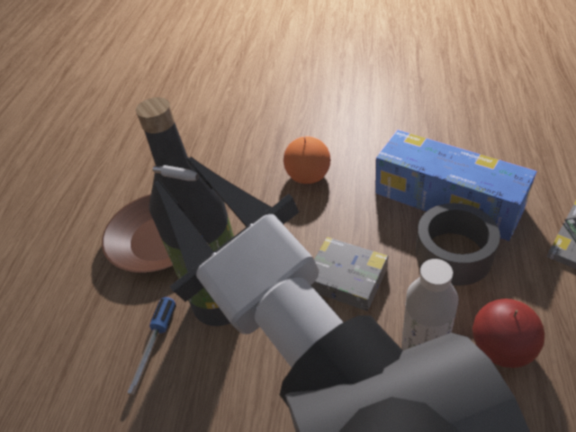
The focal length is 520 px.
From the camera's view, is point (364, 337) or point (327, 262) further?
point (327, 262)

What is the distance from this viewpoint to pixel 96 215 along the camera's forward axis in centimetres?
81.2

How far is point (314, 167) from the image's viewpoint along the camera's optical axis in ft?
2.51

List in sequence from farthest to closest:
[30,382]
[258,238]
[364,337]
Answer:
[30,382] > [258,238] > [364,337]

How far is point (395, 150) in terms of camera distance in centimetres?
73.5

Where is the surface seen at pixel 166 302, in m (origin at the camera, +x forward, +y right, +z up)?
(0.658, -0.152, -0.109)

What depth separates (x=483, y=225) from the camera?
661mm

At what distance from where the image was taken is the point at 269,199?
2.612 ft

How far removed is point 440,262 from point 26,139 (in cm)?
80.6

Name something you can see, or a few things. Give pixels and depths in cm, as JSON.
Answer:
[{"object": "screwdriver", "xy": [157, 328], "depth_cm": 64.0}, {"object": "plug", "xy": [176, 173], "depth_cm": 44.2}, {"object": "box", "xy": [452, 179], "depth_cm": 68.3}]

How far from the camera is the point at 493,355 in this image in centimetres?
54.2

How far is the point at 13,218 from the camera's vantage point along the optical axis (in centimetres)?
82.8

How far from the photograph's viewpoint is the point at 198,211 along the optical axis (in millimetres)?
515

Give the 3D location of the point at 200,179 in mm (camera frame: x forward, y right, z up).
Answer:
(513, -86, 36)

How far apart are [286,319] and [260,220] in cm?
8.1

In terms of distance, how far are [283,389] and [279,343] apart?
32 mm

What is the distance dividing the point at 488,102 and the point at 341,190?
0.34 metres

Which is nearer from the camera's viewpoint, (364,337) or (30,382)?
(364,337)
